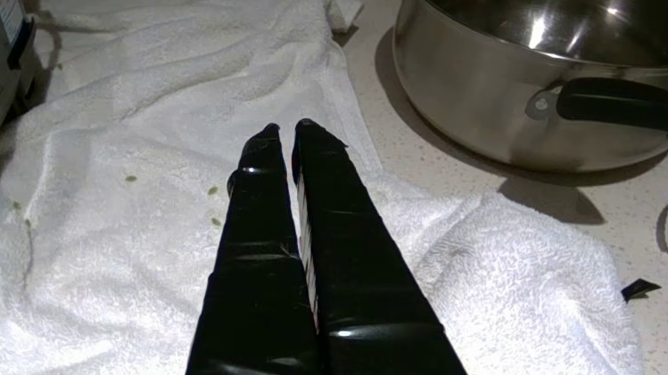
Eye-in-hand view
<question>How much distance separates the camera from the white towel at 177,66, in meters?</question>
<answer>0.475 meters</answer>
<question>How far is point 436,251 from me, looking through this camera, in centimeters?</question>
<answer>31.2 centimeters</answer>
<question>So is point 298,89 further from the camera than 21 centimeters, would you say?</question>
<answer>yes</answer>
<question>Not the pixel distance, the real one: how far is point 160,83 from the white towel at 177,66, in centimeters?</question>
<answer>2.4 centimeters</answer>
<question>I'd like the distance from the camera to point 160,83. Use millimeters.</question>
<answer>462 millimeters</answer>
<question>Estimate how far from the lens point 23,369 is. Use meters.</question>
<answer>0.292 meters</answer>
